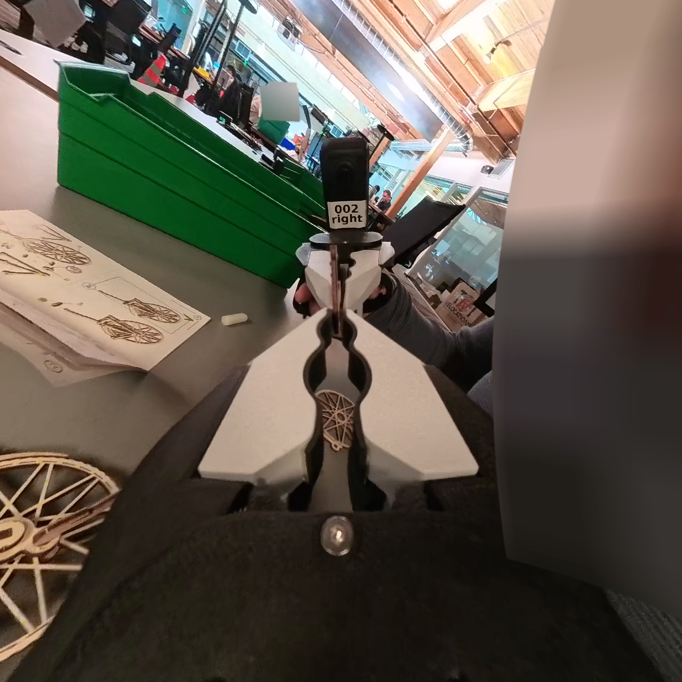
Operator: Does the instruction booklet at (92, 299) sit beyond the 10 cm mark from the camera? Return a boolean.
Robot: True
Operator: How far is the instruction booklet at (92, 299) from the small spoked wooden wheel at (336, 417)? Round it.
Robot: Roughly 21 cm
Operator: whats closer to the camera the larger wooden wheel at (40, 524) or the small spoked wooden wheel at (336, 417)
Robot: The larger wooden wheel
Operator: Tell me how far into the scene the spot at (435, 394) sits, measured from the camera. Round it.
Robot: Roughly 9 cm
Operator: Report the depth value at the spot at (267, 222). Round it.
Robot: Roughly 35 cm
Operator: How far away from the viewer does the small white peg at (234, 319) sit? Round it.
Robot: Roughly 28 cm
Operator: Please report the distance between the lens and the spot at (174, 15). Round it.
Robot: Roughly 437 cm
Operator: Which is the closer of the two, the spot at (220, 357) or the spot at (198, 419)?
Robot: The spot at (198, 419)
